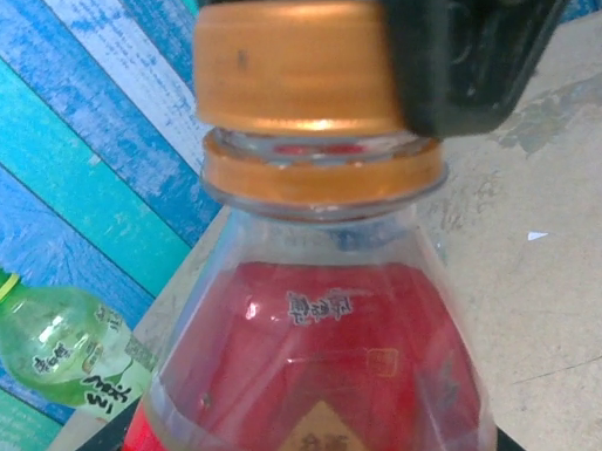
Query: If a vertical crop line were drawn between the green bottle at 67,346 and the red bottle at 317,393, which side, right or left, should you keep to retain the green bottle at 67,346?
Result: left
Query: If the camera's view of one object were obstructed by the other after lining them up, which would be doing the obstructing, the red bottle at 317,393 or the green bottle at 67,346?
Result: the red bottle
Query: If this photo were placed immediately to the right of another photo, would the green bottle at 67,346 be closer to the join than to this photo's outer edge?
Result: yes
Query: If both were identical tools, which would look larger to this wrist camera, the red bottle at 317,393 or the green bottle at 67,346?
Result: the red bottle
